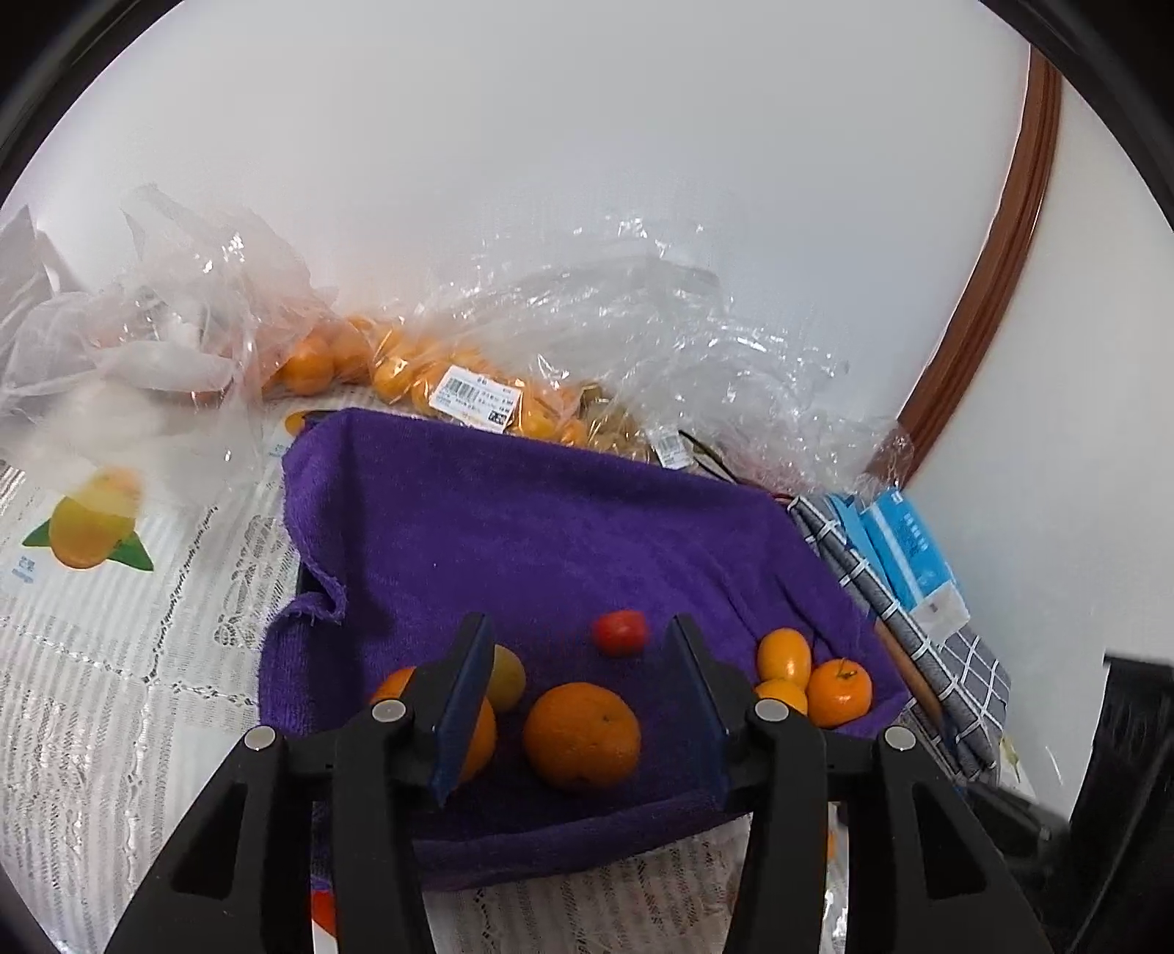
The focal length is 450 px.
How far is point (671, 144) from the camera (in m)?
0.301
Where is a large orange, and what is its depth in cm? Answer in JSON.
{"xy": [582, 734], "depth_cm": 13.4}
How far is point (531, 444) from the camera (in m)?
0.261
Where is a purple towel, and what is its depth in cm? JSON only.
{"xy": [558, 528], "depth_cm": 26.4}
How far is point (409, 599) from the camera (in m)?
0.181
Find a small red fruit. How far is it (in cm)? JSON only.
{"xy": [621, 632], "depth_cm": 19.6}
